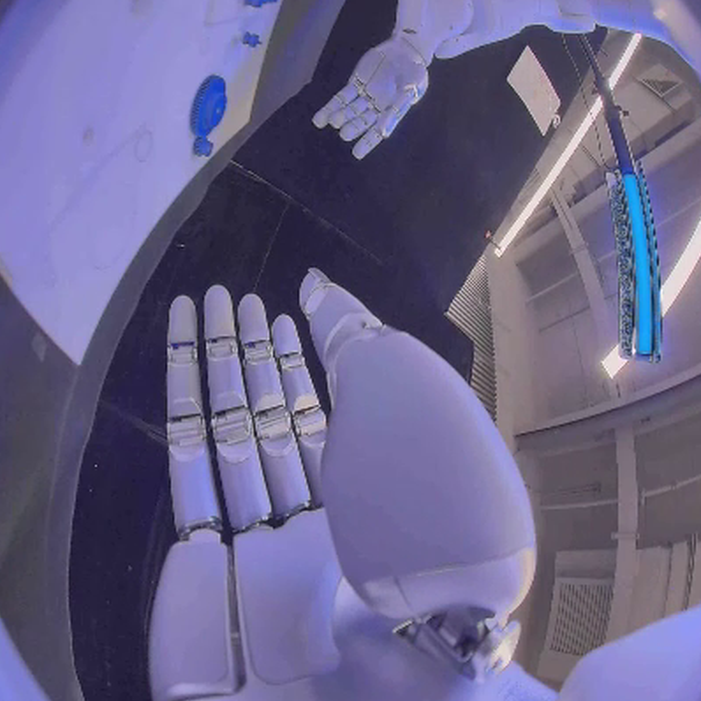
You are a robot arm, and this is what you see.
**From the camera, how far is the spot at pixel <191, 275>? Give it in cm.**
67.1 centimeters

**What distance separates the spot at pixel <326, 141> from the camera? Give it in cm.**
77.2 centimeters

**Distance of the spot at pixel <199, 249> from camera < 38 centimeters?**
no

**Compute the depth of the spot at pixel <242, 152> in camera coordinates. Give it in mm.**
768 millimeters

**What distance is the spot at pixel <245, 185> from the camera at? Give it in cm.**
80.0 centimeters

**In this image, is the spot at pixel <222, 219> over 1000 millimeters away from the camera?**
no

